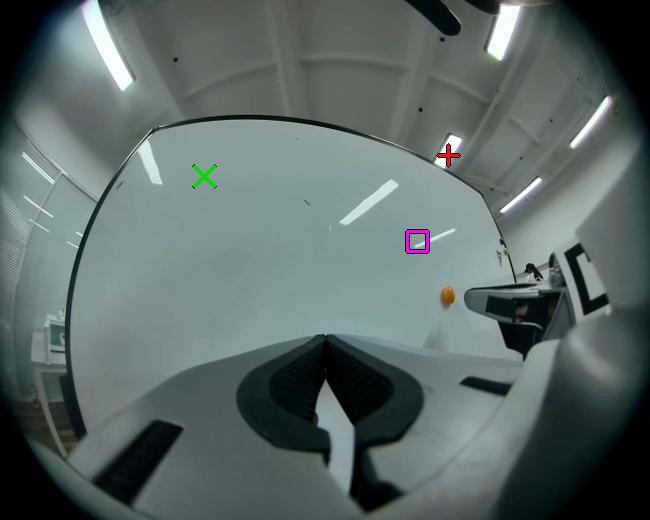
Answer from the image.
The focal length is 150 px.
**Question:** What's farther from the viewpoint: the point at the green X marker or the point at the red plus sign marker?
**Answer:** the point at the red plus sign marker

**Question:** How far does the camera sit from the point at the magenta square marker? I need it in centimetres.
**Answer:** about 23.6 centimetres

